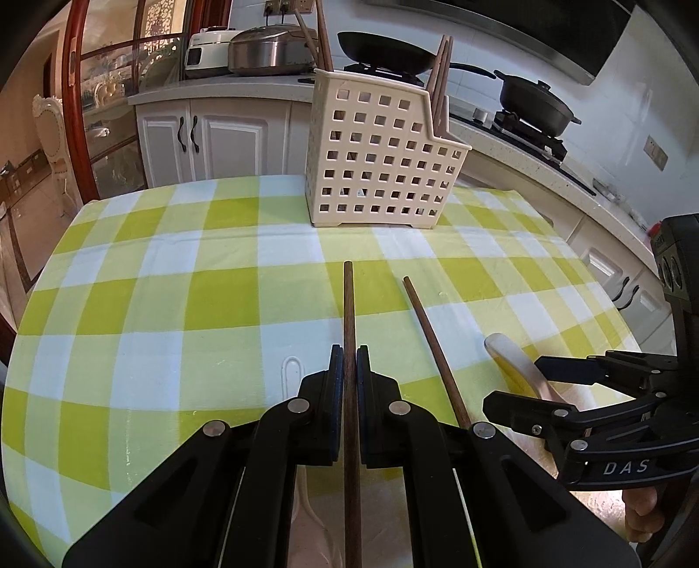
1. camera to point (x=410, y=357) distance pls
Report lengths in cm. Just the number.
17.8
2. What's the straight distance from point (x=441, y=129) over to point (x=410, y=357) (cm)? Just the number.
23.5
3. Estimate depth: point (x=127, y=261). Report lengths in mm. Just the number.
186
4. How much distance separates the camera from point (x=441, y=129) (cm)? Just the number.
24.3
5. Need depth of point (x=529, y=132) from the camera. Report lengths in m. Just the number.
0.517
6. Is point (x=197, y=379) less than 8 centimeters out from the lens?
no
